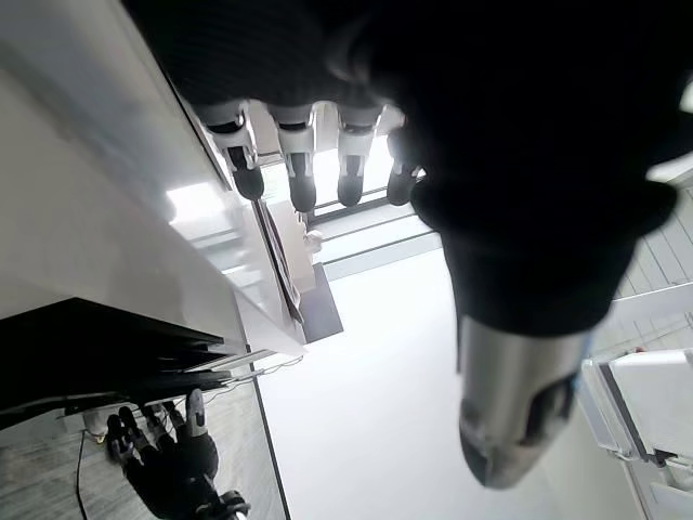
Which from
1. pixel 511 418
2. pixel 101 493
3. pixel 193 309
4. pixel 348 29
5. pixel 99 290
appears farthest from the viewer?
pixel 101 493

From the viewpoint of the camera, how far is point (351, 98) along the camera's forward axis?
84 mm

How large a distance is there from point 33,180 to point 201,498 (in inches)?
20.46

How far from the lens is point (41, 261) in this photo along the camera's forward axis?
0.092 m

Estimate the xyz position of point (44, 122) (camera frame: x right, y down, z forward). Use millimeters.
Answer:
(-67, -35, 74)

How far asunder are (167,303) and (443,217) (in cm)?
13.7

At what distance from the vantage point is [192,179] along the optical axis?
0.547 ft

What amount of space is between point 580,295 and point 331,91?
69mm

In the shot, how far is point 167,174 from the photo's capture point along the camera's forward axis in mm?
132

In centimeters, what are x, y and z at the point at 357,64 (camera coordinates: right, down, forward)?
(0.1, -3.9, 6.1)

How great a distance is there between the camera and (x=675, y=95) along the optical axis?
4.4 centimetres

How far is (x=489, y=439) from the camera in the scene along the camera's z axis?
0.266 ft

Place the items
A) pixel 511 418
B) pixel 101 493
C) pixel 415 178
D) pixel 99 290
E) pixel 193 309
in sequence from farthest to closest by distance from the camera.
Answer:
pixel 101 493 > pixel 193 309 > pixel 415 178 > pixel 99 290 > pixel 511 418

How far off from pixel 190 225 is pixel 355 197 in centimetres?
8.2

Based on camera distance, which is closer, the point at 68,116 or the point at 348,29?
the point at 348,29

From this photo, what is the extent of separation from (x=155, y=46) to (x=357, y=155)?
0.322ft

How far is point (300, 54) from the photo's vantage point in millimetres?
65

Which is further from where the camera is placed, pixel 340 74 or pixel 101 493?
pixel 101 493

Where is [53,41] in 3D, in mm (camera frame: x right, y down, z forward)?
(-68, -55, 76)

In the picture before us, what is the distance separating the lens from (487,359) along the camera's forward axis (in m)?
0.071

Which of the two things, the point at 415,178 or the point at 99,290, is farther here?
the point at 415,178

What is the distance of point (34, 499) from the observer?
84.7 centimetres

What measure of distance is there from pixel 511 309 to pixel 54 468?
1.340 meters
